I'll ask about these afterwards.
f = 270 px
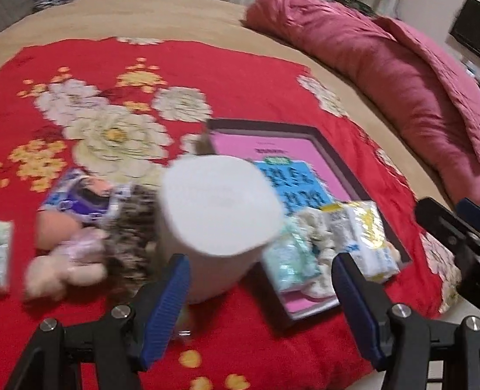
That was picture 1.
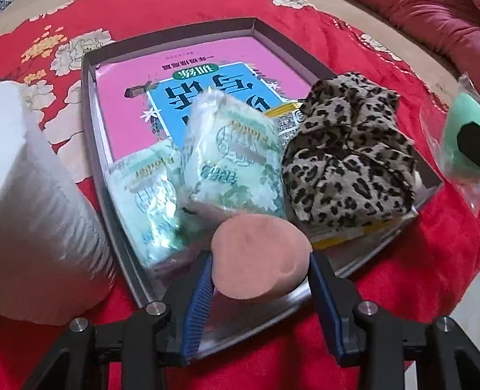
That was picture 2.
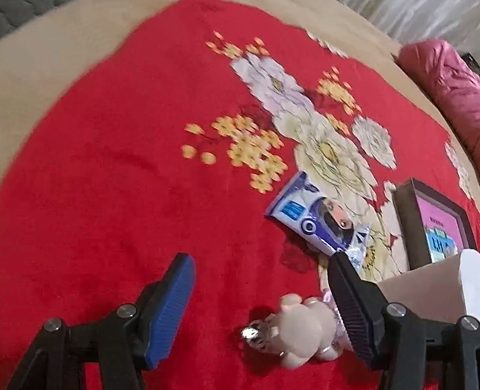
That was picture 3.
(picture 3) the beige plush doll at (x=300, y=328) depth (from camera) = 0.17 m
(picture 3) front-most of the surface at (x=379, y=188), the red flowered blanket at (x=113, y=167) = the red flowered blanket at (x=113, y=167)
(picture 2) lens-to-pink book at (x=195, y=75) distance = 0.26 m
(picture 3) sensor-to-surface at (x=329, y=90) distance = 0.46 m
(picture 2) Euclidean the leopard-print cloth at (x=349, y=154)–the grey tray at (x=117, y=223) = 0.13 m
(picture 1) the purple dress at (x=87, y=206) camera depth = 0.26 m
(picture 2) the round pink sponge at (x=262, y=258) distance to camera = 0.11 m
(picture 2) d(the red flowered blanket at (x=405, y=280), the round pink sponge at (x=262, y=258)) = 0.12 m
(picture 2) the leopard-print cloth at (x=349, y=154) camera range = 0.13 m
